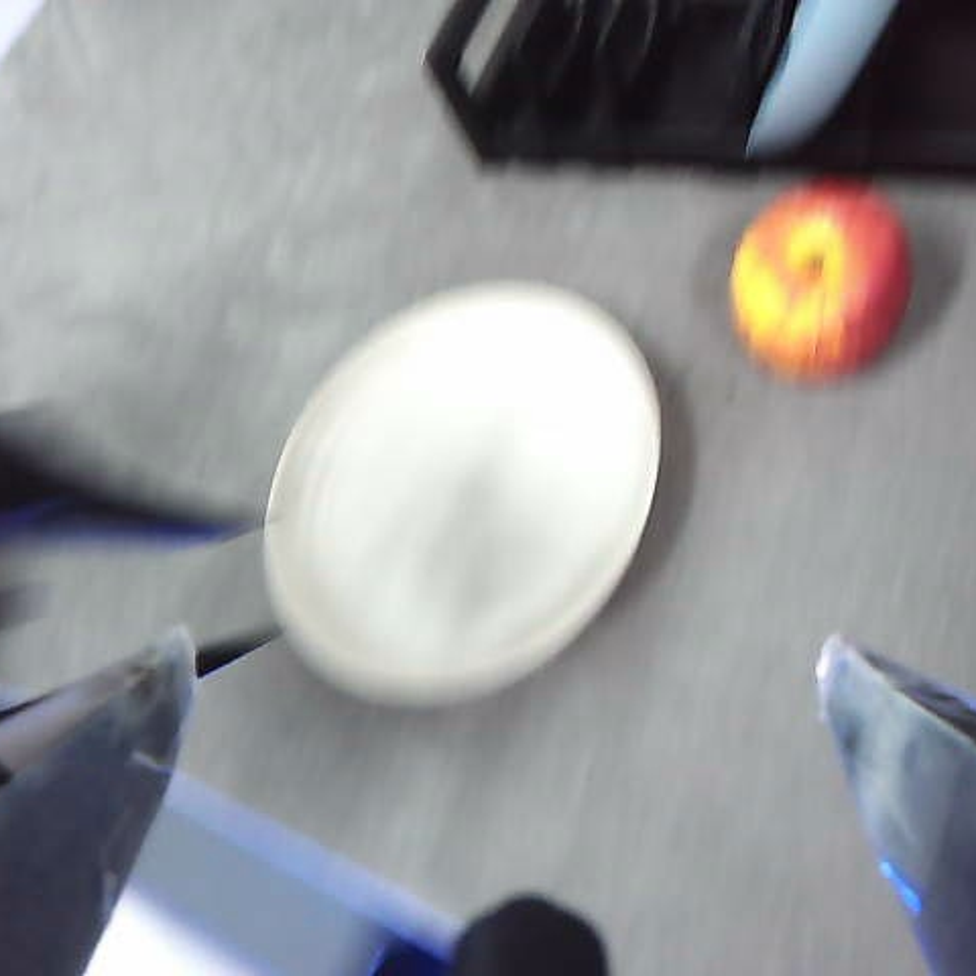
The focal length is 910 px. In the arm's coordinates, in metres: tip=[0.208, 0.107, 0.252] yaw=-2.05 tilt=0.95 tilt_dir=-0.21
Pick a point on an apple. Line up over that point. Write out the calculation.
Apple: at (820, 263)
Spot straight below the gripper: (736, 883)
Gap right in the picture ≈ 0.066 m
Gap up in the picture ≈ 0.213 m
Picture right, in the arm's axes = (cos(yaw), sin(yaw)) = (cos(-2.05), sin(-2.05)) = (-0.461, -0.887)
Picture up, in the arm's axes = (-sin(yaw), cos(yaw)) = (0.887, -0.461)
Move = gap right × picture right + gap up × picture up = 0.066 × (-0.461, -0.887) + 0.213 × (0.887, -0.461) = (0.159, -0.157) m
Target = tip + move = (0.208, 0.107) + (0.159, -0.157) = (0.367, -0.050) m
Distance to move = √(0.159² + (-0.157)²) = 0.223 m
Already lined up (within 0.02 m)? 0.223 ≥ 0.02, so no
